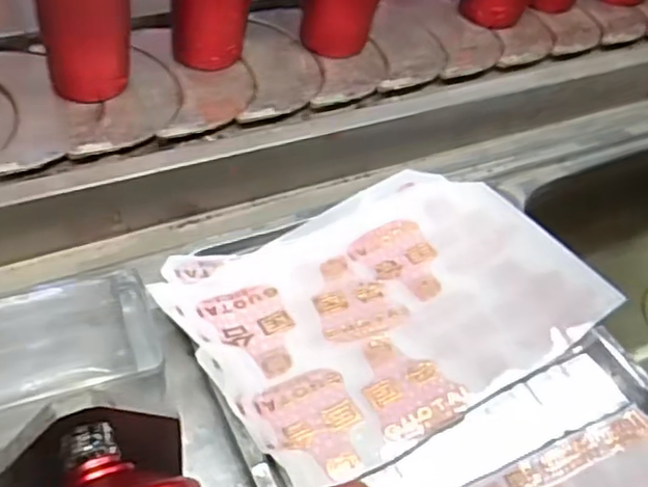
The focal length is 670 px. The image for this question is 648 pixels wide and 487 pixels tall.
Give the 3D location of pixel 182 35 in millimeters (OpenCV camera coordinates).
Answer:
(-138, -202, 636)

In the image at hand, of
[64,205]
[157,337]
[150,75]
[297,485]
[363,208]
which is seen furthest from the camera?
[150,75]

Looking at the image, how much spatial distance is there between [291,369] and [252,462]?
7.9cm

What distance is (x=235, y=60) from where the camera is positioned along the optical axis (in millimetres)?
671

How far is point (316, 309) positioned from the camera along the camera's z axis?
0.510 m

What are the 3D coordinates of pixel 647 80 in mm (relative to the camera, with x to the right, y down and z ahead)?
(374, -191, 813)

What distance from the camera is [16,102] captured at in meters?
0.583

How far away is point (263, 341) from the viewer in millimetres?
480

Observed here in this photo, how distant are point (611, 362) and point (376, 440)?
188 millimetres

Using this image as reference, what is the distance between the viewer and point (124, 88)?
24.30 inches

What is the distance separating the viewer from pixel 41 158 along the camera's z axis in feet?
1.748

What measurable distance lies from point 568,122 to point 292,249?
412 millimetres

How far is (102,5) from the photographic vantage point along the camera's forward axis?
0.548m

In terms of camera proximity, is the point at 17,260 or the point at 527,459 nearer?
the point at 527,459

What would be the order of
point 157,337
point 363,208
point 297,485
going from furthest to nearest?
point 363,208
point 157,337
point 297,485

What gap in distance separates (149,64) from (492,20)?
0.398 metres

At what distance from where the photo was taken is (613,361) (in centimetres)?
51.2

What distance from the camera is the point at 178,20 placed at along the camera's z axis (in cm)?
62.8

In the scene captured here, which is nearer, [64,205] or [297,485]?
[297,485]

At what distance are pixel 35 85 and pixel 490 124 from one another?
46.3 cm

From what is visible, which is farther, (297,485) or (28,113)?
(28,113)

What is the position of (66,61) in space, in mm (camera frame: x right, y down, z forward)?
(-229, -161, 571)
